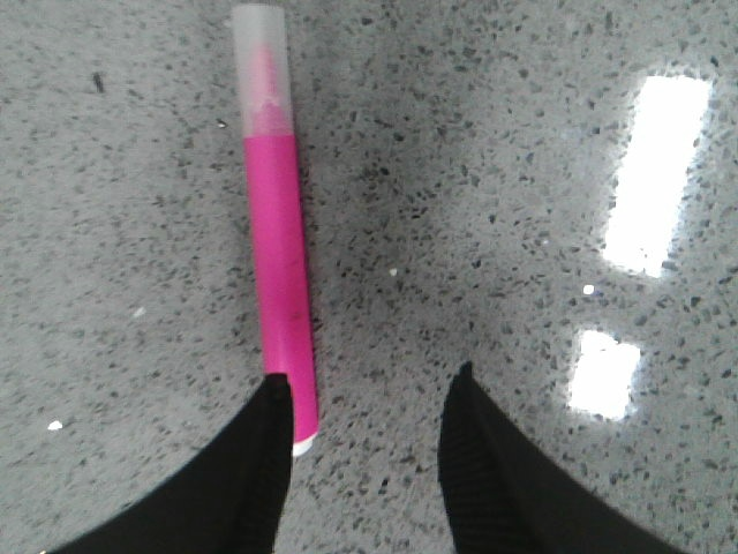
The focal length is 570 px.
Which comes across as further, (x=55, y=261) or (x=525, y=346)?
(x=55, y=261)

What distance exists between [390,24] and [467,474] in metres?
0.122

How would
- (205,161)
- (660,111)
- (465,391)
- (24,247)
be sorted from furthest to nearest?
(24,247)
(205,161)
(660,111)
(465,391)

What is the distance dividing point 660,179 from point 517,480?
10.5cm

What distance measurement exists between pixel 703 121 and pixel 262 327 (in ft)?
0.439

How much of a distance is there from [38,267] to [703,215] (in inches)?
8.33

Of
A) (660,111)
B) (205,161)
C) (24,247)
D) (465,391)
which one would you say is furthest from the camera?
(24,247)

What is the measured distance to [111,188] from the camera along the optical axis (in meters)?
0.191

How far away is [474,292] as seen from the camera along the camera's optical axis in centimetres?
16.8

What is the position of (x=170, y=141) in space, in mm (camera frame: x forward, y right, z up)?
(183, -64, 36)

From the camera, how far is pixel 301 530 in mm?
196

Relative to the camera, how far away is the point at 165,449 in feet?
0.667

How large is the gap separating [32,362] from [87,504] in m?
0.057

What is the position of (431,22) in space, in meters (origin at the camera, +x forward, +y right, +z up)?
(0.158, 0.017, 0.064)

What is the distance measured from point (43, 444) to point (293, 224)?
0.449ft

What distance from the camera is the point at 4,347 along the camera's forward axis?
21.3cm

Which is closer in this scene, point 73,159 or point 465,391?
point 465,391

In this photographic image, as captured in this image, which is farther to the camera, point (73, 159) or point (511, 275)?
point (73, 159)

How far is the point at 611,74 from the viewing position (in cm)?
15.0

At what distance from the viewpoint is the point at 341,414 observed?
0.185 metres

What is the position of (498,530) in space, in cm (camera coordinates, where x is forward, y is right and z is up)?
(7.9, 1.8, -3.8)

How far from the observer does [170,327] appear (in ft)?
0.638

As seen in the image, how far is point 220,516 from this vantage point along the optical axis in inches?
2.63
